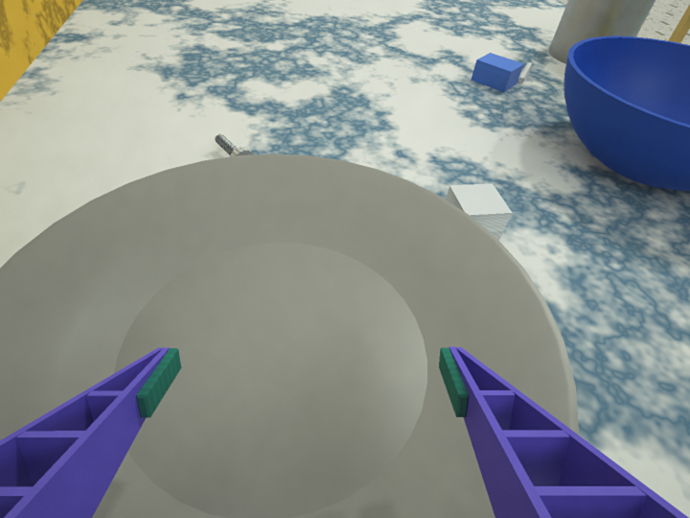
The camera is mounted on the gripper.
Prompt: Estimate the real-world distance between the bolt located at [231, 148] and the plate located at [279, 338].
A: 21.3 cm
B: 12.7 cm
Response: B

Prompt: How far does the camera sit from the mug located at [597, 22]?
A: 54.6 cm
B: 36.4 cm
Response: B

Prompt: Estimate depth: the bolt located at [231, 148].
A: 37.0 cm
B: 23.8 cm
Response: B

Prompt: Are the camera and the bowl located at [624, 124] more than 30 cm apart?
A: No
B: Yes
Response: A

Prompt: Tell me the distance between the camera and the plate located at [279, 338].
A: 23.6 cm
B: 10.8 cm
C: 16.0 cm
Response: C

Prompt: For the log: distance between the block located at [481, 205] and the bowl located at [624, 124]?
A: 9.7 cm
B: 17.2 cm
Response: A

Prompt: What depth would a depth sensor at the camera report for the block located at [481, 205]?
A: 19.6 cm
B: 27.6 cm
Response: A

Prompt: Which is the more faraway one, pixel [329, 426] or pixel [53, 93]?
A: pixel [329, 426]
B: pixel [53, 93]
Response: B

